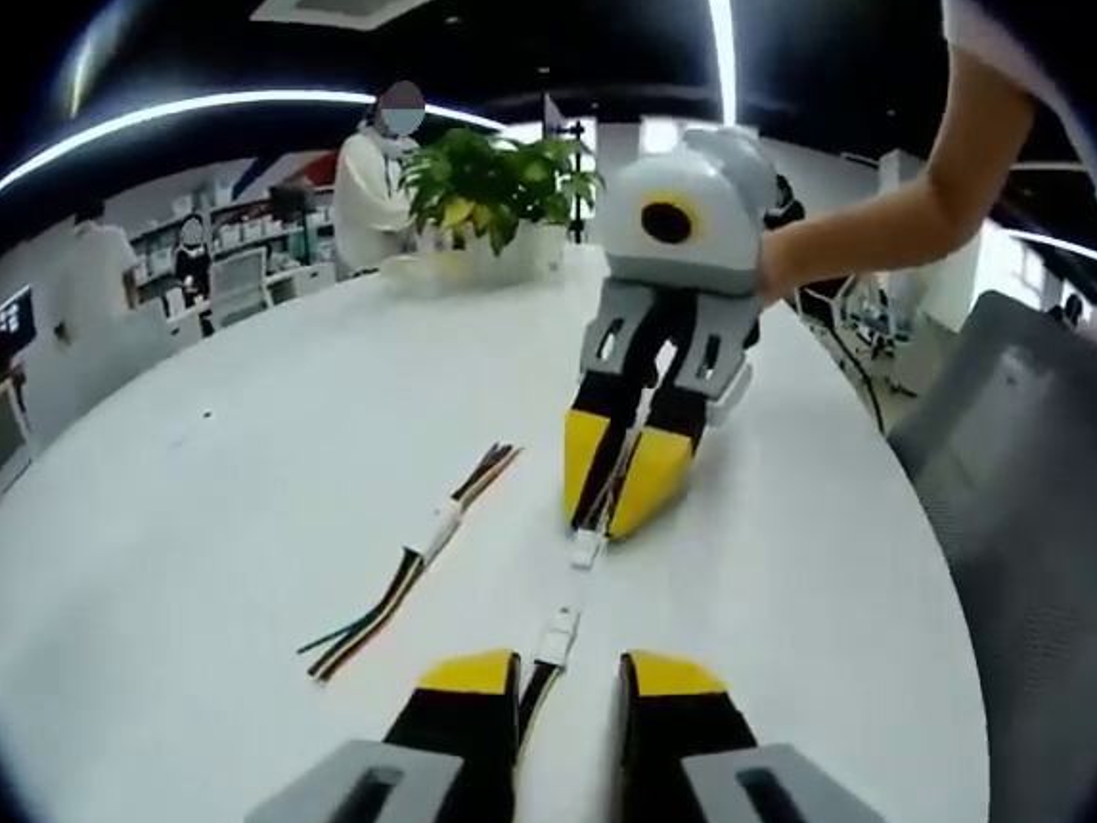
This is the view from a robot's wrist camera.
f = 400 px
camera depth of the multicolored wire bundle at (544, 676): 118 millimetres
